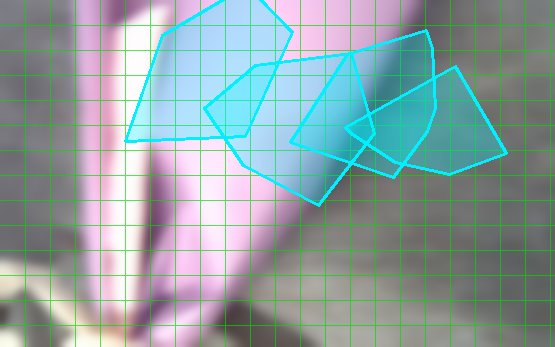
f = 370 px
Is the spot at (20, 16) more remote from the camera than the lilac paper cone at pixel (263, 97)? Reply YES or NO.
YES.
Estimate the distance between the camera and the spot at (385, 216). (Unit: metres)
0.205
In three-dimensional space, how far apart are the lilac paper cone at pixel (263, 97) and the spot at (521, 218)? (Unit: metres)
0.135
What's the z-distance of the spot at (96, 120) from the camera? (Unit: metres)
0.205
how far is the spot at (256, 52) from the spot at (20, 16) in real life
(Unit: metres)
0.329
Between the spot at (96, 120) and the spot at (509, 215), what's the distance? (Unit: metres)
0.219
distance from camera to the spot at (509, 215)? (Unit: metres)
0.187
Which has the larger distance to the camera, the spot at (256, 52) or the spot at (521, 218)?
spot at (521, 218)
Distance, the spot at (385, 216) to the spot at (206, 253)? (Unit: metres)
0.100
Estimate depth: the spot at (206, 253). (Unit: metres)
0.166
